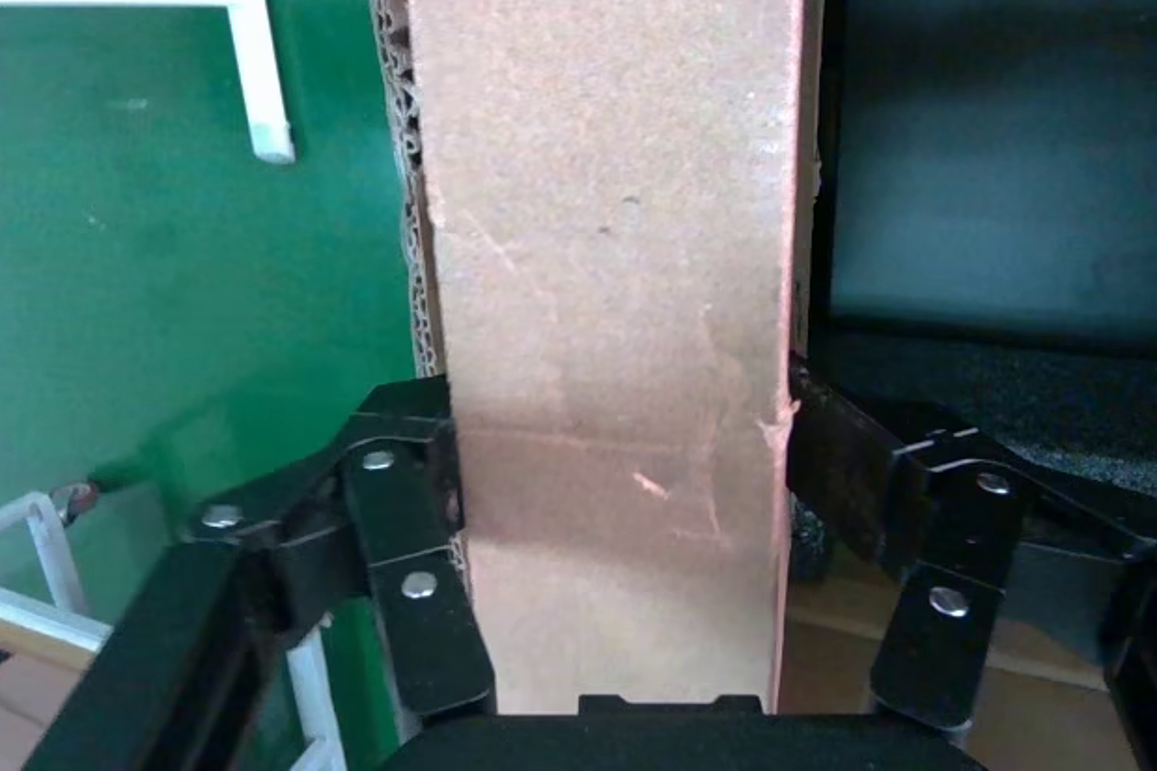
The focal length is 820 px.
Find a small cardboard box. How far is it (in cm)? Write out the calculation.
Location: (607, 247)
Edge pixels: (439, 294), (790, 294)
Apparent size = 790 − 439 = 351 px
True size ≈ 5.5 cm
Distance from the camera = focal length × true size ÷ apparent size = 820 × 5.5 ÷ 351 = 12.8 cm
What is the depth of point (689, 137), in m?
0.117
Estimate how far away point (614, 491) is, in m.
0.135
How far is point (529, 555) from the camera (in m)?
0.142
